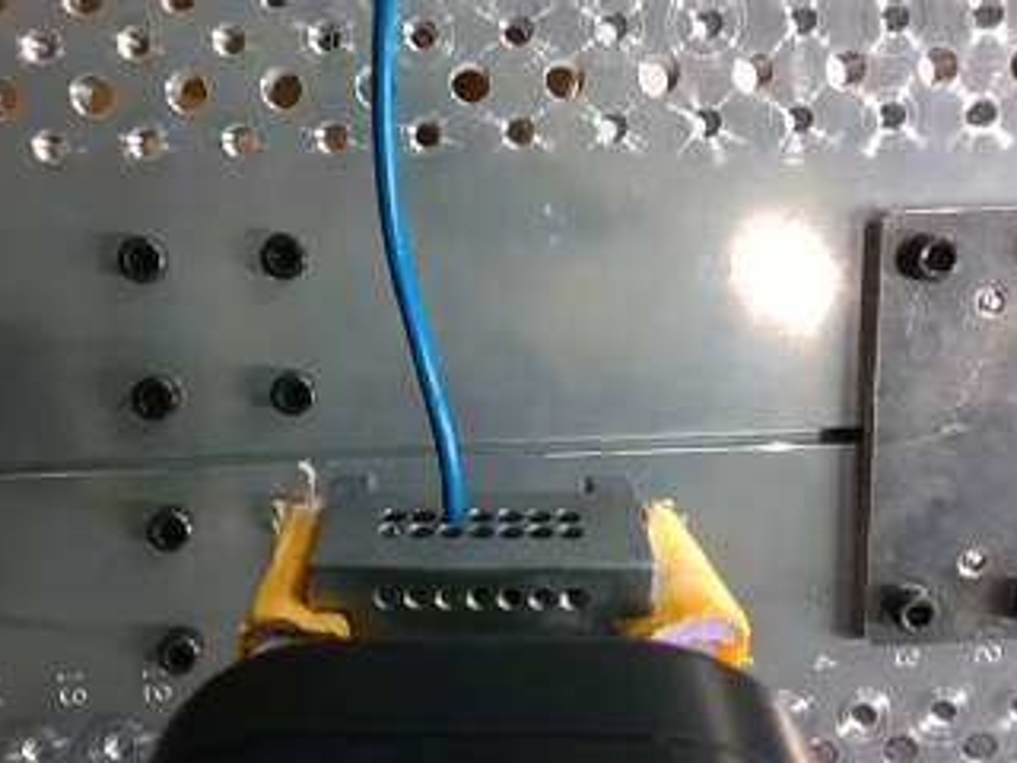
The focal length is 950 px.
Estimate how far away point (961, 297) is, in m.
0.212
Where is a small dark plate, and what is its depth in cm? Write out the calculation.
Location: (980, 424)
Opposite edges: (962, 639), (987, 207)
Size in the image = √((987 - 962)² + (639 - 207)²) = 433 px
Real size ≈ 9.9 cm
Depth = focal length × real size / size in the image = 950 × 9.9 / 433 = 21.7 cm
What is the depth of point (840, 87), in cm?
20.6
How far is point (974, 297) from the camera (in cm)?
21.2
